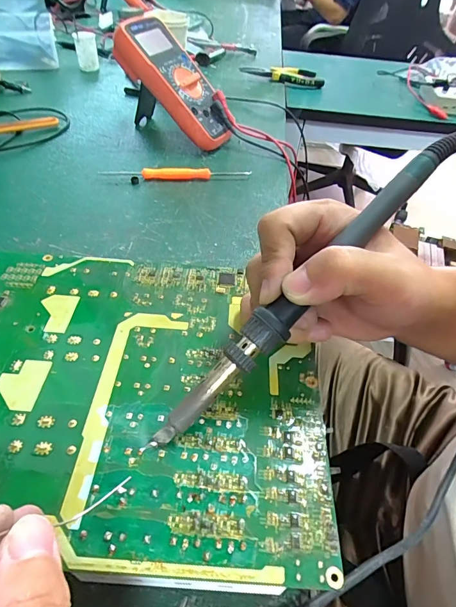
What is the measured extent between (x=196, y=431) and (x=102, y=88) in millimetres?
631

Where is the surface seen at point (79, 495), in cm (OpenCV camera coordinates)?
(-6.9, 9.0, 17.6)

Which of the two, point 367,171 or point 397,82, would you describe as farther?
point 367,171

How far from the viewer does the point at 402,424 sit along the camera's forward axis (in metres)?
0.457

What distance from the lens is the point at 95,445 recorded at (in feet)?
0.634

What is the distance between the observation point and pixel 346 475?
1.518ft

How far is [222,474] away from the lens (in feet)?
0.617

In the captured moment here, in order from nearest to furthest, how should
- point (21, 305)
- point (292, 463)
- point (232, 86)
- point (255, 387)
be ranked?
point (292, 463) < point (255, 387) < point (21, 305) < point (232, 86)

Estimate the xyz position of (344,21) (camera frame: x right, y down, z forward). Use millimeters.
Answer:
(534, -1296, 1715)

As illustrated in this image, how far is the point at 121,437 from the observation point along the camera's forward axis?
0.646ft

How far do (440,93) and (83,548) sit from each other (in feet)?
2.667

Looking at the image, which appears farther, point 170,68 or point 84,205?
point 170,68

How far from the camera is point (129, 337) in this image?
241mm

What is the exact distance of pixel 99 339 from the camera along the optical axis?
23.8 centimetres

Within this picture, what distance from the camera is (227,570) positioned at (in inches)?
6.38

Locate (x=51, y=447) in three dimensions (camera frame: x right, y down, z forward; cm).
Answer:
(-9.0, 7.3, 19.2)

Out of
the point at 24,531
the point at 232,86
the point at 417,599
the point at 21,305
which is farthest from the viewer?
the point at 232,86

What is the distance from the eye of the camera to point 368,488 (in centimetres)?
43.5

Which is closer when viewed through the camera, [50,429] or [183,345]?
[50,429]

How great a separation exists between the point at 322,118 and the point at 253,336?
587 millimetres

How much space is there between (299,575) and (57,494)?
0.115 m

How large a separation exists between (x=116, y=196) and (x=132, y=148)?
0.365 feet

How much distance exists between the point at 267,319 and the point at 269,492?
0.277 feet
